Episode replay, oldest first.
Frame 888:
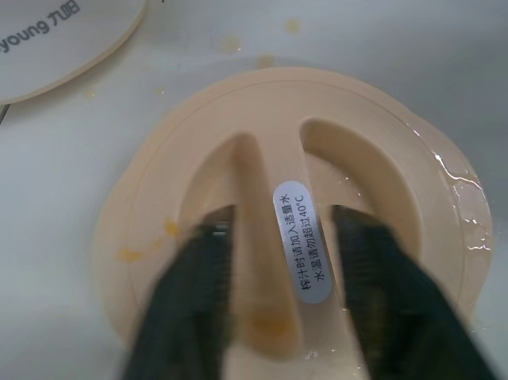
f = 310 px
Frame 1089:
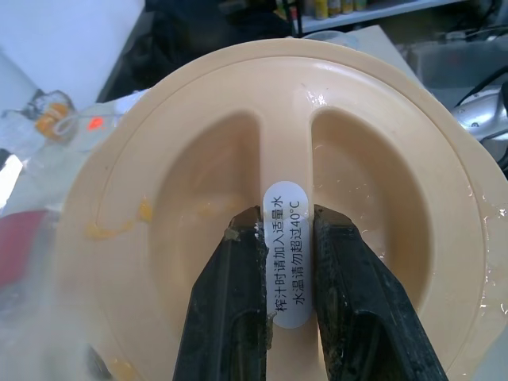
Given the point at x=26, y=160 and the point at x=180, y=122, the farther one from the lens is the point at x=26, y=160.
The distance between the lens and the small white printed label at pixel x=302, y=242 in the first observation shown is 96 millimetres.
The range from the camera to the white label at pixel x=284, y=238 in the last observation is 86 millimetres.
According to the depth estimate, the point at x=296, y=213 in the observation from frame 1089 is 87 millimetres from the camera.
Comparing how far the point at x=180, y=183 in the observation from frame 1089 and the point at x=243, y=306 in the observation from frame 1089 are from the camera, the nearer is the point at x=243, y=306 in the observation from frame 1089.
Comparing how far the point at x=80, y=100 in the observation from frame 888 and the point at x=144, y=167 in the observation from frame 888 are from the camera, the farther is the point at x=80, y=100 in the observation from frame 888.
